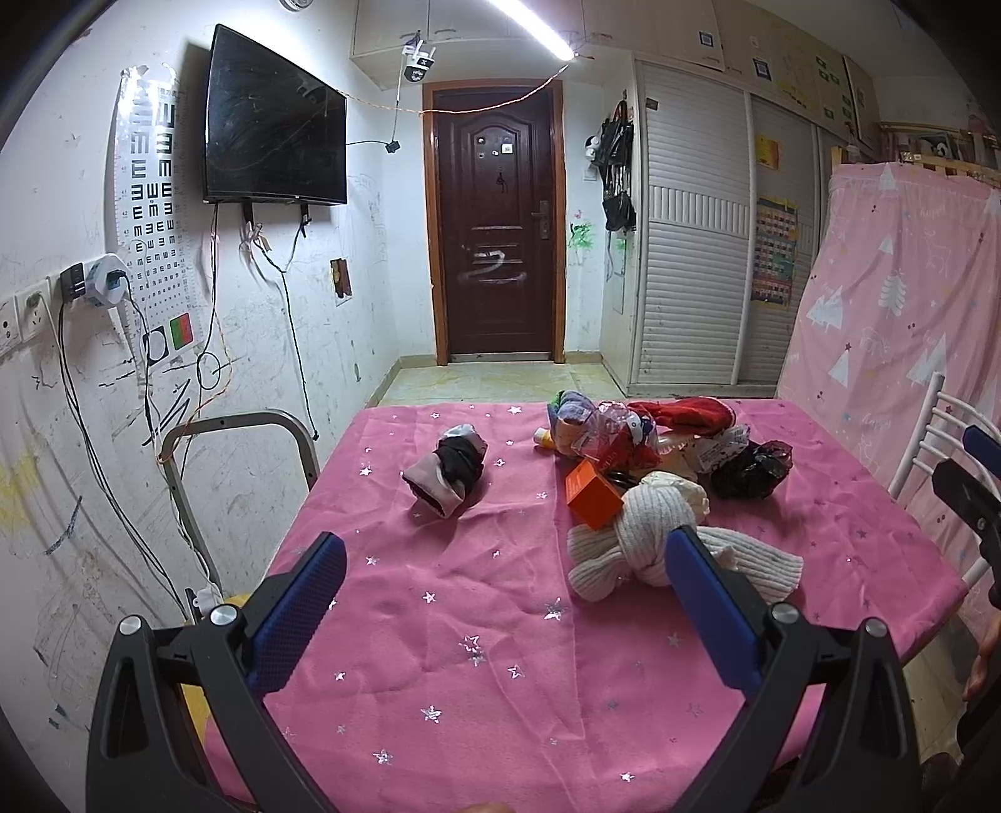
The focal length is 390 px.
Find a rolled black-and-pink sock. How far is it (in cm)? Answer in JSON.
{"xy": [448, 478], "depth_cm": 27.5}
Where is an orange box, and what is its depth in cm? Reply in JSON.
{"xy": [592, 496], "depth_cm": 20.8}
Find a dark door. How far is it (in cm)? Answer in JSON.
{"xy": [493, 231], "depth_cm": 230.4}
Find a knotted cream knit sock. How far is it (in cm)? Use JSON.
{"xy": [650, 537], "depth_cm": 19.3}
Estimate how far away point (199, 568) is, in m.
0.56
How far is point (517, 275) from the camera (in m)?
2.45
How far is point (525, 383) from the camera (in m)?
2.40
